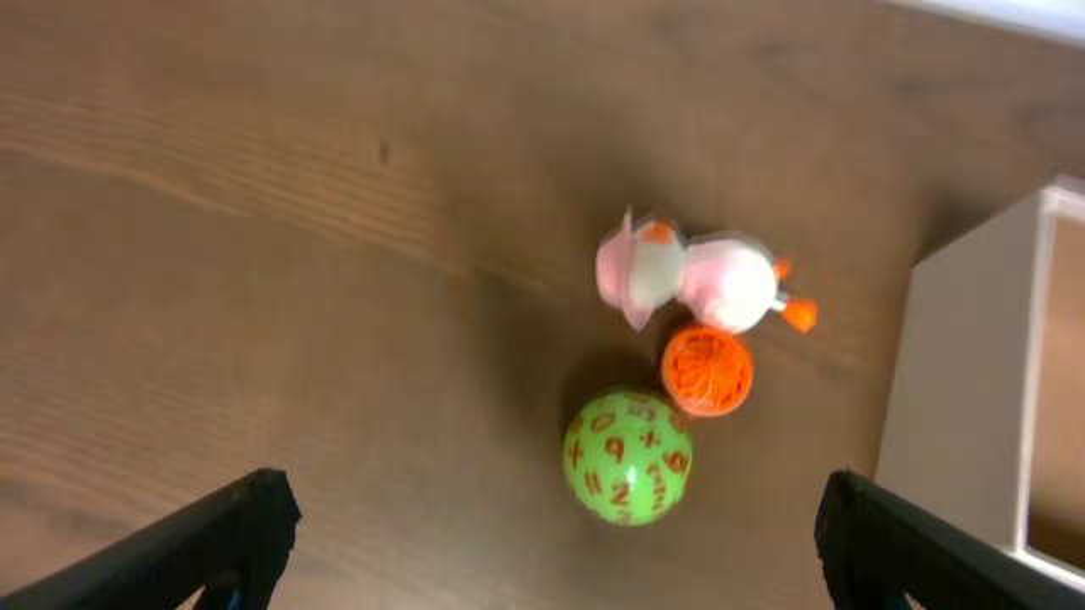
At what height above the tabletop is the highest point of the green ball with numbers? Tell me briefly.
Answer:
Its top is 6.6 cm up.
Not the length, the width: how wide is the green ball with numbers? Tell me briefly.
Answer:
About 6.2 cm across.
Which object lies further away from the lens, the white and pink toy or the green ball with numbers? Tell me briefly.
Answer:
The white and pink toy is deeper.
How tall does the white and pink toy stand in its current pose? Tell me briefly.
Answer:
Its top is 4.9 cm up.
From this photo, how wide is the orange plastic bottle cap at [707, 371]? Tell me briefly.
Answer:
The orange plastic bottle cap at [707, 371]: about 5.2 cm.
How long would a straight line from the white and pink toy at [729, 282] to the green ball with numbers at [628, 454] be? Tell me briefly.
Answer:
approx 11.8 cm
